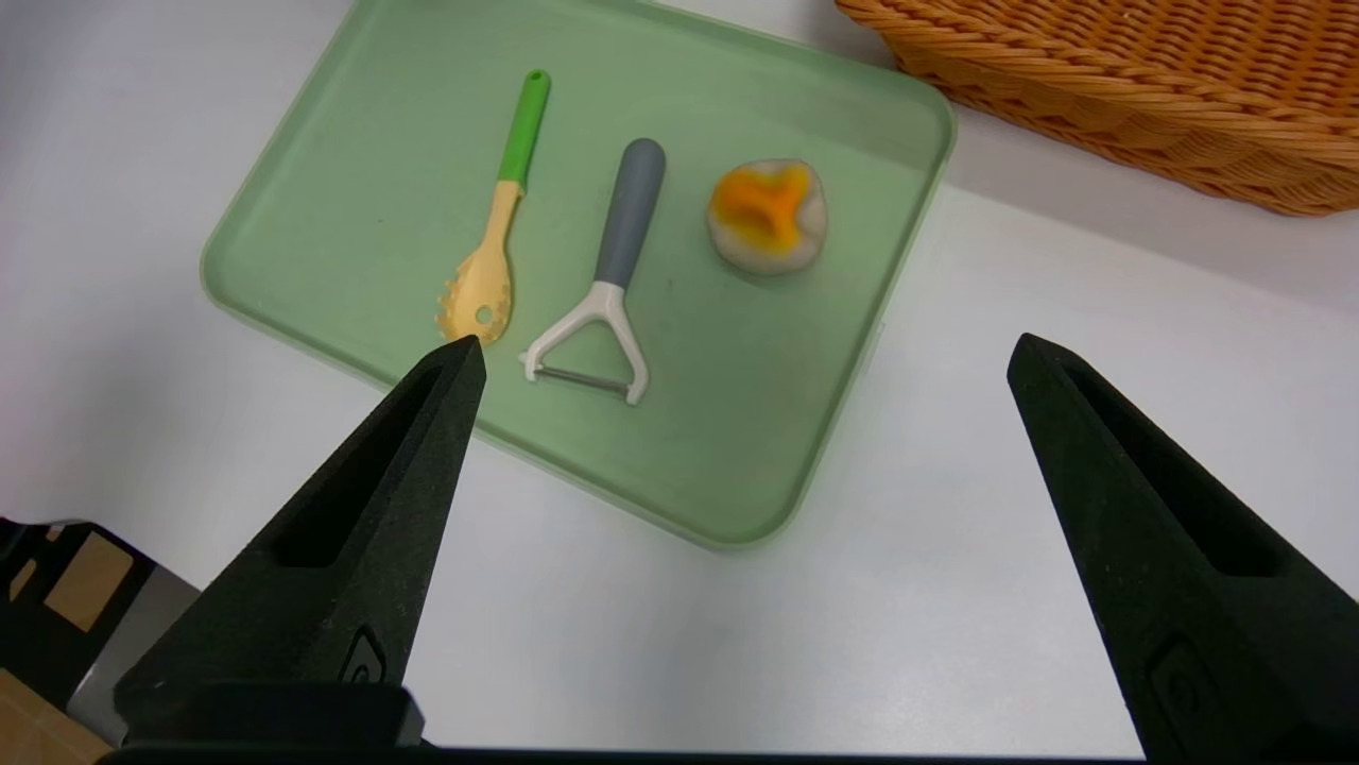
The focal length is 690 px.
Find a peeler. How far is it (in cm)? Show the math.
Location: (643, 157)
Endpoints: (581, 384), (639, 138)
Size in the image = sqrt((639 - 581)**2 + (384 - 138)**2) = 253 px
Real size ~ 13.6 cm
Depth = focal length * real size / size in the image = 690 * 13.6 / 253 = 37.1 cm
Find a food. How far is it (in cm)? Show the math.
Location: (767, 208)
Endpoints: (707, 217), (826, 217)
Size in the image = 826 - 707 = 119 px
Real size ~ 5.8 cm
Depth = focal length * real size / size in the image = 690 * 5.8 / 119 = 33.6 cm
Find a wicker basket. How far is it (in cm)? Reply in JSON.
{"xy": [1201, 88], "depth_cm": 26.3}
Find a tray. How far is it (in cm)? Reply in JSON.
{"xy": [351, 226], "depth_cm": 41.2}
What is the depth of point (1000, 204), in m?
0.355
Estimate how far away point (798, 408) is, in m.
0.343
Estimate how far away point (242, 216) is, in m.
0.425
